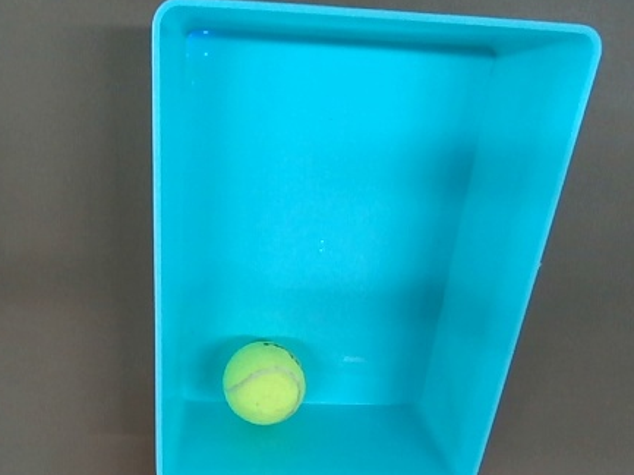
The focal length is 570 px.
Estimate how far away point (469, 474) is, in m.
0.42
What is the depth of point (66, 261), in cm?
44.0
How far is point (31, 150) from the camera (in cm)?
40.4
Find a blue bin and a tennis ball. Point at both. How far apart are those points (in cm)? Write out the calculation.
Blue bin: at (360, 164), depth ≈ 41.9 cm
Tennis ball: at (262, 380), depth ≈ 42.7 cm
Offset across the image ≈ 17.6 cm
Depth offset = 42.7 − 41.9 = 0.8 cm
Distance = √(offset across the image² + depth offset²) = √(17.6² + 0.8²) = 17.6 cm
